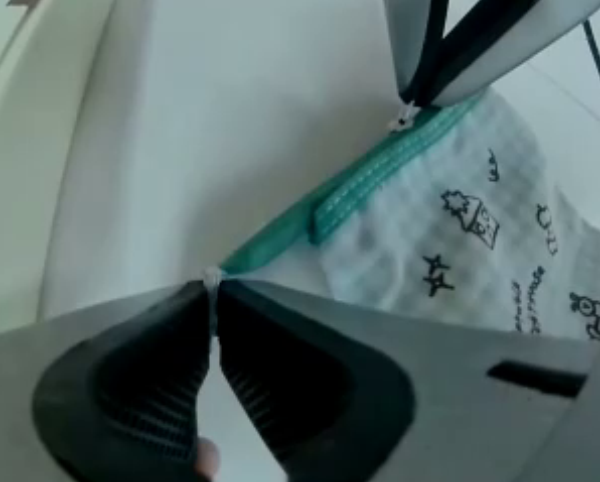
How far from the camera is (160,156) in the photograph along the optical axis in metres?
0.124

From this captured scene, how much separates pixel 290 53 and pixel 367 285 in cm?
13.5

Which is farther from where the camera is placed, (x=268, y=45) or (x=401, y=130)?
(x=268, y=45)

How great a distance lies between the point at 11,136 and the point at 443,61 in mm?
175

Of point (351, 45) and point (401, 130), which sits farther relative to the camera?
point (351, 45)

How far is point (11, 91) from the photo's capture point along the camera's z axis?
59 millimetres

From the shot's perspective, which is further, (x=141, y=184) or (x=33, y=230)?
(x=141, y=184)

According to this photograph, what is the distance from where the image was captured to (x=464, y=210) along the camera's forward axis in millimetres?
128

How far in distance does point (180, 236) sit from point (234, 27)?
0.452ft

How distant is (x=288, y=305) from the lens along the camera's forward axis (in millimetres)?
97

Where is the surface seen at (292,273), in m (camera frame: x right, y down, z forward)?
(-0.003, 0.013, 0.126)

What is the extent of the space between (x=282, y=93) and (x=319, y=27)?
7.1cm

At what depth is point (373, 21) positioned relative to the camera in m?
0.189

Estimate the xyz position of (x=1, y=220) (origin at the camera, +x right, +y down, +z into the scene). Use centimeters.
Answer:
(-8.9, 0.1, 6.6)

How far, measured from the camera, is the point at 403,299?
0.374 ft

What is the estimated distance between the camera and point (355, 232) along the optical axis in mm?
119

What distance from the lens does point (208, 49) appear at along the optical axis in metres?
0.146
